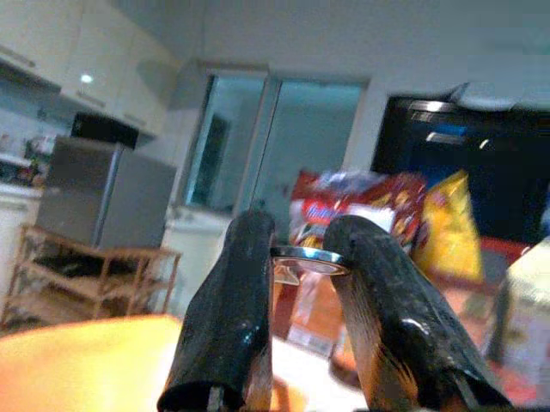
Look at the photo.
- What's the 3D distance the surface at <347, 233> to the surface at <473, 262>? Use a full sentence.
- The real-world distance between the surface at <347, 233> and the surface at <473, 262> is approximately 44.1 centimeters.
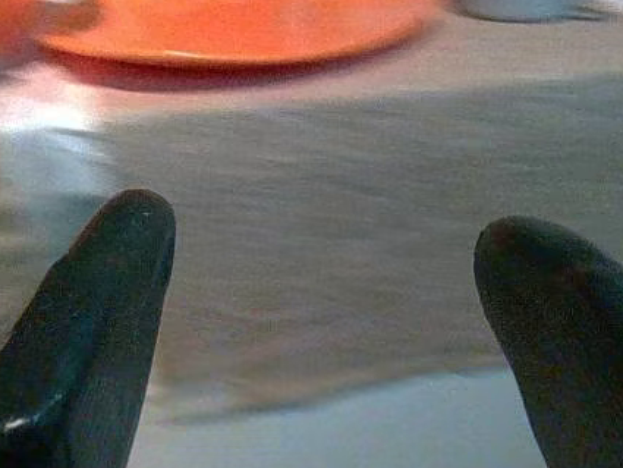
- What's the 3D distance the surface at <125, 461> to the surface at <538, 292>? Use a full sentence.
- The real-world distance between the surface at <125, 461> and the surface at <538, 292> is approximately 6.1 centimeters.
